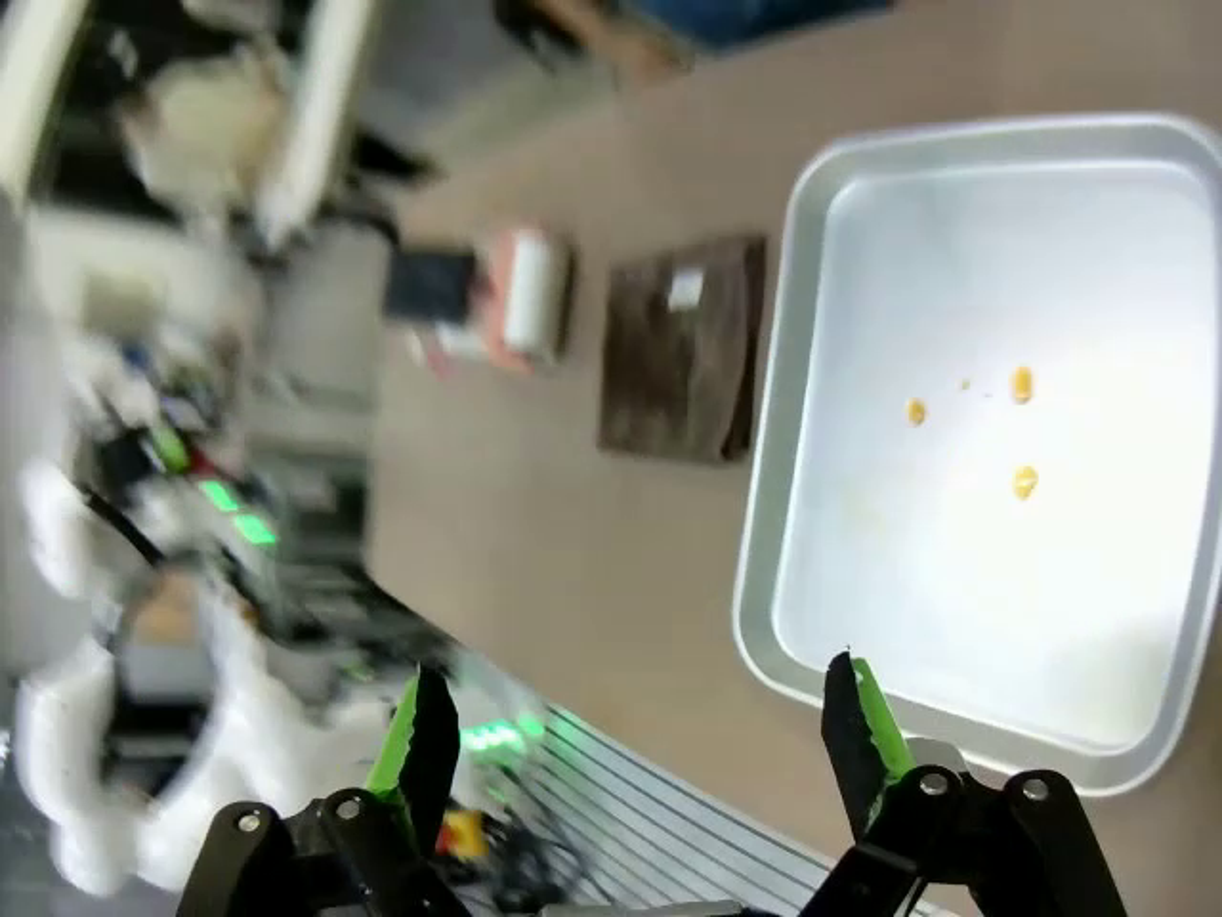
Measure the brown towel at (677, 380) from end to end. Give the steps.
True size ~ 16.6 cm
Edges: (671, 456), (689, 247)
Size in the image = sqrt((689 - 671)**2 + (456 - 247)**2) = 210 px
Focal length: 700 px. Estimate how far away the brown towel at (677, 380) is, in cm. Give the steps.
Depth = focal length * true size / size in the image = 700 * 16.6 / 210 = 55.3 cm
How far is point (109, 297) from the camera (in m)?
4.239
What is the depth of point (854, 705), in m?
0.113
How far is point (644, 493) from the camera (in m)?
0.569
